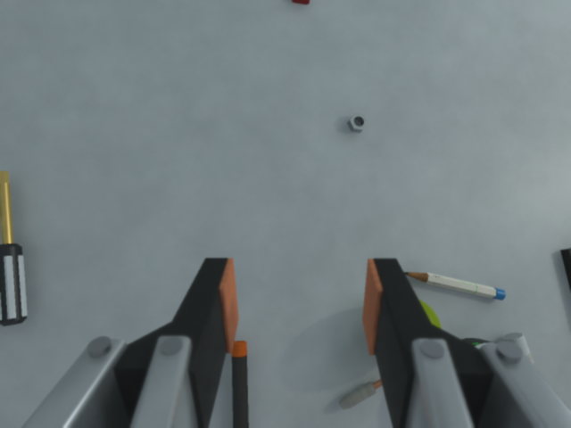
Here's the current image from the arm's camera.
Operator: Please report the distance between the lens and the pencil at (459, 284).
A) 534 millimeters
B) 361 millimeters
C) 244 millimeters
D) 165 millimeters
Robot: B)
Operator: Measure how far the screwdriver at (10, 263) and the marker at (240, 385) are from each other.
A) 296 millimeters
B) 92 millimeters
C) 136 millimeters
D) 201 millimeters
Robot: D)
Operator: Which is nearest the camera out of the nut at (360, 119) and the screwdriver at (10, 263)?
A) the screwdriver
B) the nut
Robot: A)
